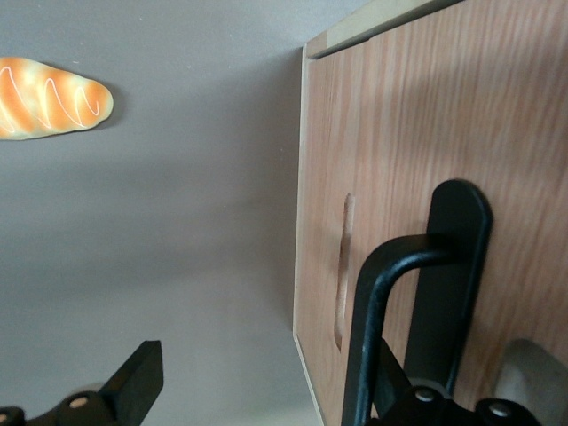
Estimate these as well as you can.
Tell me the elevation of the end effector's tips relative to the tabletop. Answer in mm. The drop is 223 millimeters.
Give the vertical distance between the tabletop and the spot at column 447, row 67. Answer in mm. It's 234 millimeters up.
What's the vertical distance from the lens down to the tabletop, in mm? The camera is at 360 millimeters.
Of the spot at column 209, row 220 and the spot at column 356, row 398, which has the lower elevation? The spot at column 209, row 220 is lower.
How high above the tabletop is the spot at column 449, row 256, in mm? It's 261 millimeters up.
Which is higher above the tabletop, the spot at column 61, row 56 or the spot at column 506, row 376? It's the spot at column 506, row 376.
